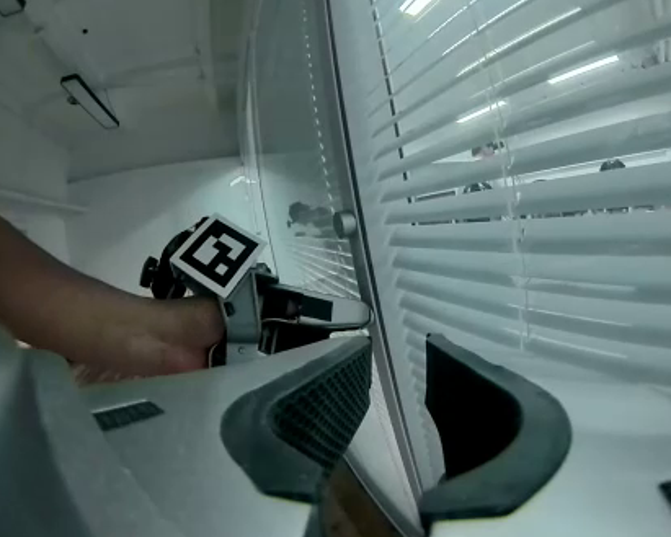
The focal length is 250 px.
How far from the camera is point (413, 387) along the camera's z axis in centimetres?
30.8

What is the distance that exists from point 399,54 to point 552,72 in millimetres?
151

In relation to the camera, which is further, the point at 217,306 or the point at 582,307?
the point at 217,306

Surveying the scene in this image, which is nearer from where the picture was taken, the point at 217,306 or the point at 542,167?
the point at 542,167

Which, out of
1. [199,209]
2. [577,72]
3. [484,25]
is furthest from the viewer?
[199,209]

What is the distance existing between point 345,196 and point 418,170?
0.347 ft

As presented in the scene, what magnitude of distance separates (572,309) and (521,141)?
111 millimetres

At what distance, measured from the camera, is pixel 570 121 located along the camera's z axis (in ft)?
0.241

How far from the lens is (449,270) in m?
0.202

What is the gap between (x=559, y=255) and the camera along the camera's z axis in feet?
0.354

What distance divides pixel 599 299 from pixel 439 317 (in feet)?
0.497

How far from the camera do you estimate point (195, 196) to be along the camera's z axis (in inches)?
113.32

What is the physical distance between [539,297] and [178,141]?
3546 millimetres

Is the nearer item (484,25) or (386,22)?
(484,25)

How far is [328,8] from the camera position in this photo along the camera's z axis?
0.698 feet

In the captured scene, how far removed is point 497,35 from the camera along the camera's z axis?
3.38 inches

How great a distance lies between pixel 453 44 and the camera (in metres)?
0.117

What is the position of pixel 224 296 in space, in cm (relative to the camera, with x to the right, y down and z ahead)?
(-9.1, 2.4, 20.8)

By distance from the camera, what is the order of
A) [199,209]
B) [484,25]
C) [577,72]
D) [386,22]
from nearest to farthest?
1. [577,72]
2. [484,25]
3. [386,22]
4. [199,209]

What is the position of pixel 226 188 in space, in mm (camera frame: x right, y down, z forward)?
(-1437, -963, 3058)

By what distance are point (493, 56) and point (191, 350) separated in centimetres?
32.3

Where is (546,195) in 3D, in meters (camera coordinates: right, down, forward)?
(0.119, -0.038, 0.103)

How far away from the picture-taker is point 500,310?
0.163m
